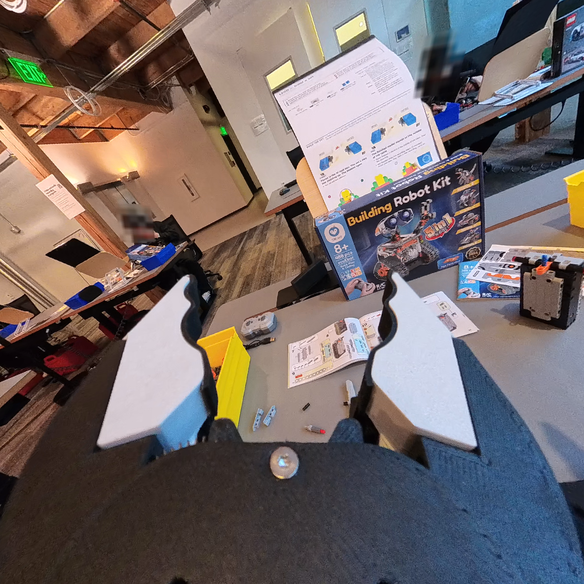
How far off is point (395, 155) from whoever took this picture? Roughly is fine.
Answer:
58 cm, roughly.
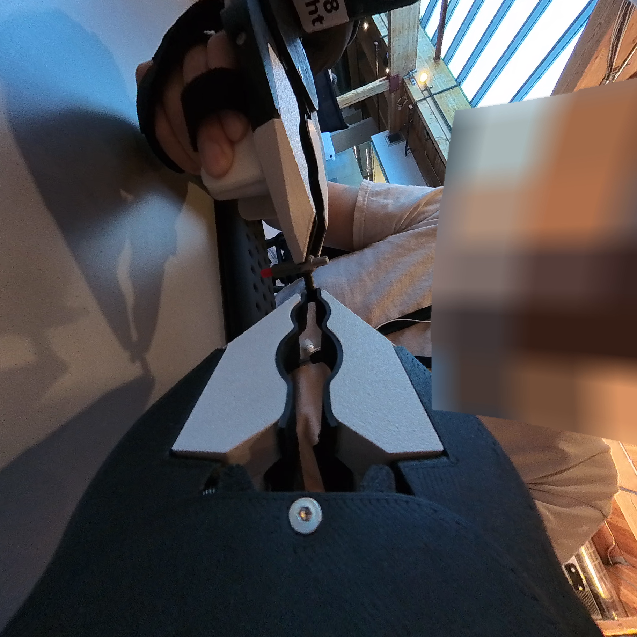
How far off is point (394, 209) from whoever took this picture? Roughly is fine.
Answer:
40 cm, roughly.
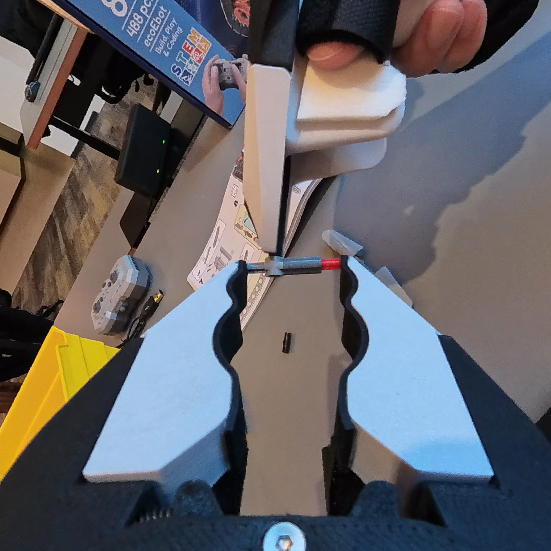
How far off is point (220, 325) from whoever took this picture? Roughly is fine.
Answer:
10 cm, roughly.
